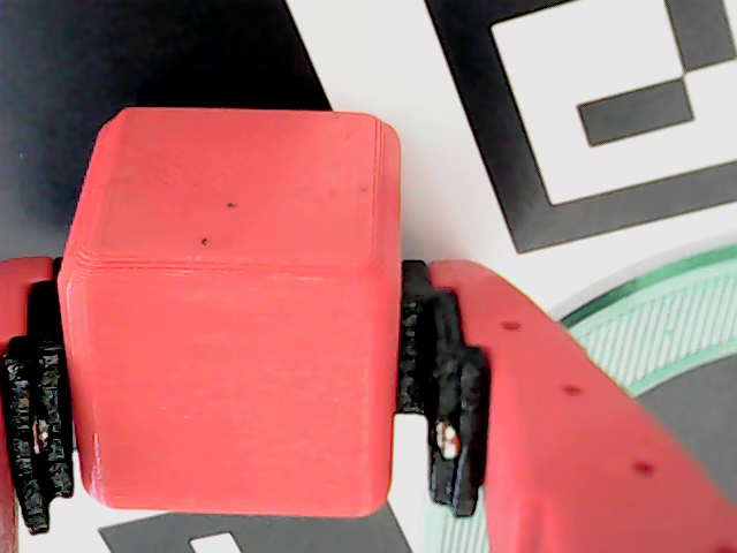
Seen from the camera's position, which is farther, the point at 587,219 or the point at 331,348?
the point at 587,219

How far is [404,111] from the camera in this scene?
5.29 inches

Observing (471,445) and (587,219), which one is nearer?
(471,445)

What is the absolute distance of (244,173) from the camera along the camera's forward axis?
0.111 metres

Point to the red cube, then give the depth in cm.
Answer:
(230, 312), 10.2 cm

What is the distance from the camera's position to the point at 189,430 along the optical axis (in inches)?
4.27

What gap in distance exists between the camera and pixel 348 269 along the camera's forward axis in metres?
0.101

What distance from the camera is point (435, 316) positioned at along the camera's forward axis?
0.371 ft

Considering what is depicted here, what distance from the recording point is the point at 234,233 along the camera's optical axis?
0.339 ft

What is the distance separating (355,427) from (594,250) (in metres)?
0.064

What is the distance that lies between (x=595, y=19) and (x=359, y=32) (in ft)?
0.131

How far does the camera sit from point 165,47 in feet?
0.428

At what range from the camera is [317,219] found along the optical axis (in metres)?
0.106

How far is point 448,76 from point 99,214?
63mm

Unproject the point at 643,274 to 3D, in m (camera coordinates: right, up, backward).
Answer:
(0.049, -0.001, -0.148)

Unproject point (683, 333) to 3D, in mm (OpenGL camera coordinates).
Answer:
(60, -13, -155)

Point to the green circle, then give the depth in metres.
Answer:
[669,312], 0.153 metres

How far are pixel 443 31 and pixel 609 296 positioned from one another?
2.46 inches
